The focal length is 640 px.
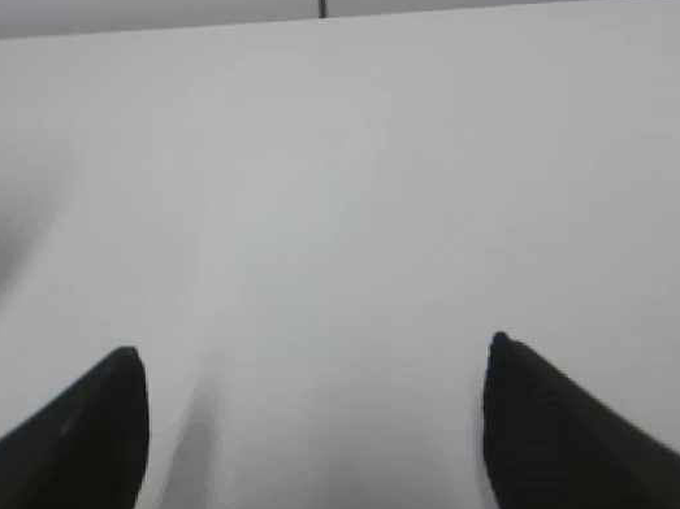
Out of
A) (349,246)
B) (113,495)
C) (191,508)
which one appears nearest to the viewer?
(113,495)

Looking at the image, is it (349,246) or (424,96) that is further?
(424,96)

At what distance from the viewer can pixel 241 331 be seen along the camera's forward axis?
178 mm

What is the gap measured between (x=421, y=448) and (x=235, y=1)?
0.969 ft

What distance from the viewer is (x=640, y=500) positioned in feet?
0.236

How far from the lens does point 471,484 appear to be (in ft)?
0.461

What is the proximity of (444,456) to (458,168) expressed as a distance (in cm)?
11.6

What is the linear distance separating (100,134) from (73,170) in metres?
0.027

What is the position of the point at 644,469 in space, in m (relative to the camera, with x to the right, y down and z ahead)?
(0.036, 0.026, 0.079)

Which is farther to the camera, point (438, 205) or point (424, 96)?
point (424, 96)

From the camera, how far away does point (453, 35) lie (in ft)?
1.037

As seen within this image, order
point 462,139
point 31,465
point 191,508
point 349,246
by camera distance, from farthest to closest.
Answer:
point 462,139, point 349,246, point 191,508, point 31,465

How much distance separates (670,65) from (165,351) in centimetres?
23.8

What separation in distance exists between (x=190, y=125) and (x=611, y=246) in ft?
0.561

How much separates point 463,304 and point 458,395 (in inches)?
1.22

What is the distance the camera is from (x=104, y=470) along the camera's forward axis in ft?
0.320

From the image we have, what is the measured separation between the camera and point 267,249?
0.203 meters

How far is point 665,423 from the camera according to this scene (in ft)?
0.488

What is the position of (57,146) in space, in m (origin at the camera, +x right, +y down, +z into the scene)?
(-0.117, -0.045, 0.263)

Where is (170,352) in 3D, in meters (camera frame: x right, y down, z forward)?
(-0.046, 0.027, 0.174)

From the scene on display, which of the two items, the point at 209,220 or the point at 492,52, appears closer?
the point at 209,220

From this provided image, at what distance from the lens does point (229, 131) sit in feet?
0.858

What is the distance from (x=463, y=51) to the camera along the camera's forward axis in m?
0.301
